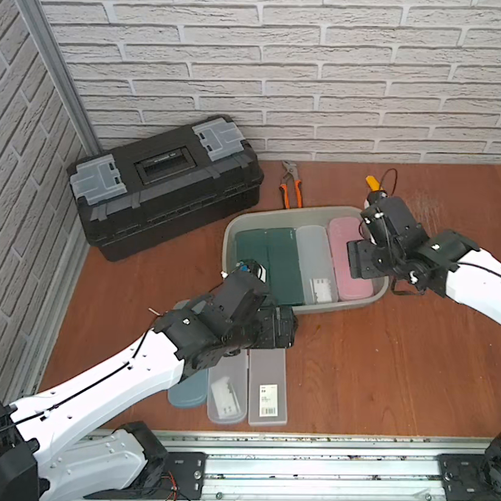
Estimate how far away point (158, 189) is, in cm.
95.7
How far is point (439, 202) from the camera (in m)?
1.15
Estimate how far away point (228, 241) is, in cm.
100.8
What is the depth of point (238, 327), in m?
0.66
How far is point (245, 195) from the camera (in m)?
1.05
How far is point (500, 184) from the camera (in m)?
1.20
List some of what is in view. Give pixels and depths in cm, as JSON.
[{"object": "clear frosted pencil case", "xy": [315, 275], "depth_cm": 99.5}, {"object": "dark green flat pencil case", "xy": [284, 277], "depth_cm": 97.9}, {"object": "orange-handled pliers", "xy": [290, 176], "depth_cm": 119.9}, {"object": "black plastic toolbox", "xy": [135, 200], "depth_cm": 93.0}]
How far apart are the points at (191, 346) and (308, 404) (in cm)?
38.6
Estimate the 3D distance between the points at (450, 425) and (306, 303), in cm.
35.6
